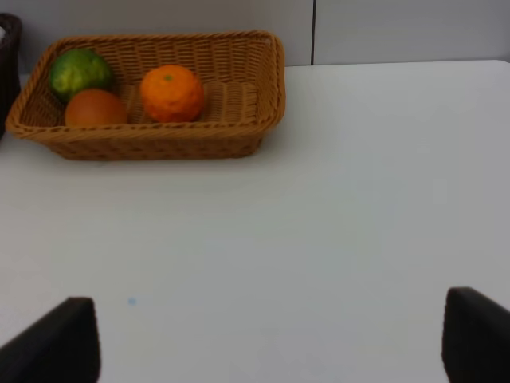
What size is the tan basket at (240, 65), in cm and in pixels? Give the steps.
Actual size ≈ 30.4 cm
Opposite edges: (16, 101), (284, 93)
Size in pixels = √((284 - 16)² + (101 - 93)²) = 268 px
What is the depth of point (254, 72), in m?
0.650
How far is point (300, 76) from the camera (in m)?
0.673
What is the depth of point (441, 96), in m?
0.625
